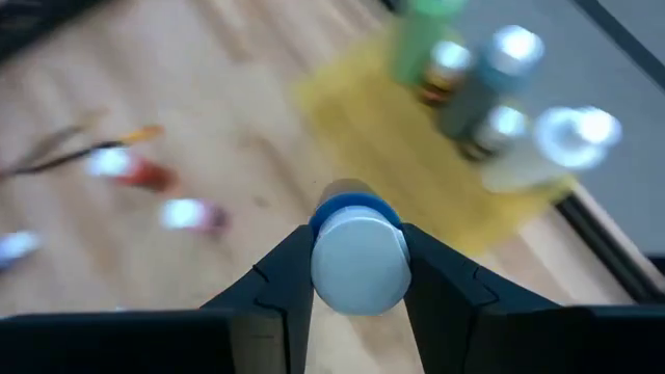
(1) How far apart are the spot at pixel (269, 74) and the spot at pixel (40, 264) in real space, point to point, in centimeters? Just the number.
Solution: 36.5
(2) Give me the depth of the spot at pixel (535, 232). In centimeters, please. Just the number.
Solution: 38.4
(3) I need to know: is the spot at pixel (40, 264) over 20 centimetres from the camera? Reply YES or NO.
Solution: YES
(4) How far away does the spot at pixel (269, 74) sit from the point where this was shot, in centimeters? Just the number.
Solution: 44.0
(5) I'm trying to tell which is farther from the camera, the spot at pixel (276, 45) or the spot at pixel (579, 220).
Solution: spot at pixel (276, 45)
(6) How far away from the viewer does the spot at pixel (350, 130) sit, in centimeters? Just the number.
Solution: 42.0
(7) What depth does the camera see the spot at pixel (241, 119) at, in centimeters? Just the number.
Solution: 42.9
